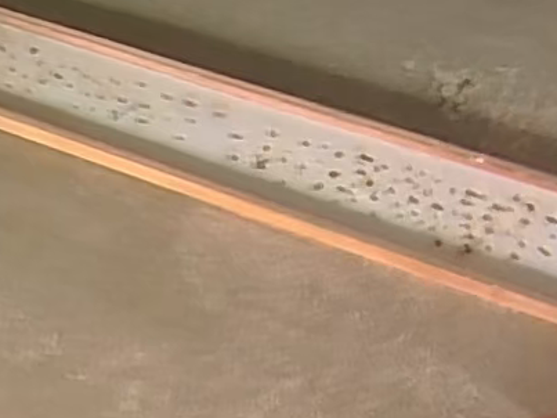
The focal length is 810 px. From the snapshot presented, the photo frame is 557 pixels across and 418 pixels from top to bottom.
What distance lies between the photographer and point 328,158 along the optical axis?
2.318 feet

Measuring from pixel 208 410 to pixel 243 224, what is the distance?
0.155 meters

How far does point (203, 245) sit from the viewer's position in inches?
27.79

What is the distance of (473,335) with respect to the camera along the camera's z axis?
62.7 centimetres

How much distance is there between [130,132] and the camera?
759mm

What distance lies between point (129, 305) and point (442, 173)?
0.280m

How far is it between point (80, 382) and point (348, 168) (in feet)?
0.893

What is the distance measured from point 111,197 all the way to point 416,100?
0.288m

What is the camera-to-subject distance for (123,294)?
70.0 centimetres

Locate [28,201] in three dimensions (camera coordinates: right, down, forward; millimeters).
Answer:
(-220, -9, 766)

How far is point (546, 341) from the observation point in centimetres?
61.1

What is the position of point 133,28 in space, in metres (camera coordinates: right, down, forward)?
(-0.143, -0.184, 0.832)

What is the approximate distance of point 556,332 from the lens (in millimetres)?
611

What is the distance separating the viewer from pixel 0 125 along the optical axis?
2.656 feet

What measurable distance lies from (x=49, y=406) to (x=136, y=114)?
0.861 feet

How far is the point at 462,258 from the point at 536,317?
73 millimetres

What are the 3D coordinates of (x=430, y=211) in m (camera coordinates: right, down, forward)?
(0.127, 0.001, 0.660)

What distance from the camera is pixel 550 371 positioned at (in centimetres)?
59.8
